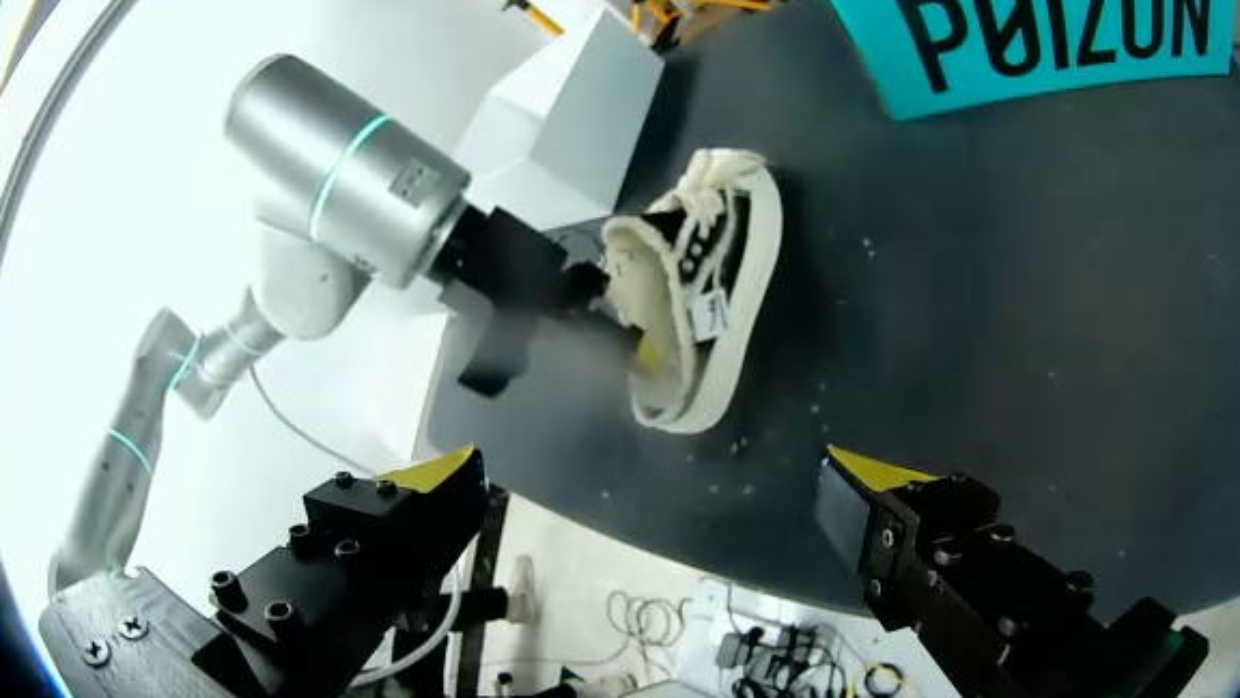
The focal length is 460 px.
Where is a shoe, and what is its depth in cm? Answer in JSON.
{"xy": [687, 266], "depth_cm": 33.3}
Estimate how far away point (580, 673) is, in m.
1.134
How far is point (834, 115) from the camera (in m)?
0.398
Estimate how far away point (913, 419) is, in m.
0.257
